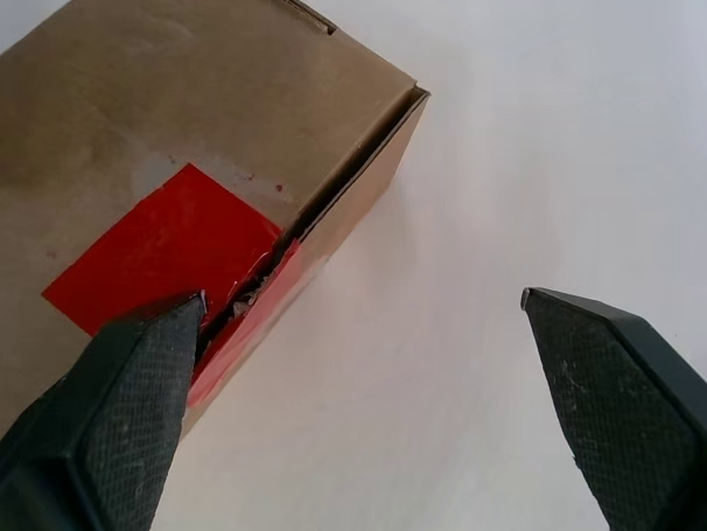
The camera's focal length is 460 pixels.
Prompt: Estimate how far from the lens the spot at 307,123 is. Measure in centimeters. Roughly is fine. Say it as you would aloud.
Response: Eleven centimetres

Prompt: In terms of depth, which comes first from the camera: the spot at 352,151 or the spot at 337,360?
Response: The spot at 352,151

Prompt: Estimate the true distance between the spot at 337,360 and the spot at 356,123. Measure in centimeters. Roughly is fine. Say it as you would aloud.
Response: Eight centimetres

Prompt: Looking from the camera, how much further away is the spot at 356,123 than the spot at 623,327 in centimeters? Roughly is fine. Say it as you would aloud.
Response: Four centimetres

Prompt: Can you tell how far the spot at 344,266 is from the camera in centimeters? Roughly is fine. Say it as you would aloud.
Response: Sixteen centimetres

